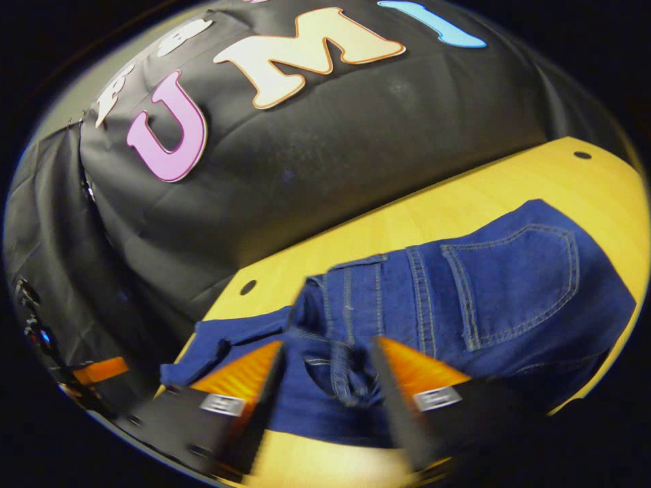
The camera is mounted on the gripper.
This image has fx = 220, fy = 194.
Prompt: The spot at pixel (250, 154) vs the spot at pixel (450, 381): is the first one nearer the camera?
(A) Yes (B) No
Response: B

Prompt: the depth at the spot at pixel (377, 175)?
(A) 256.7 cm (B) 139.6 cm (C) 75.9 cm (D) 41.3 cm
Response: D

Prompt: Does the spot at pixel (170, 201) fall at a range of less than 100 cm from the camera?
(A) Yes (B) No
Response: A

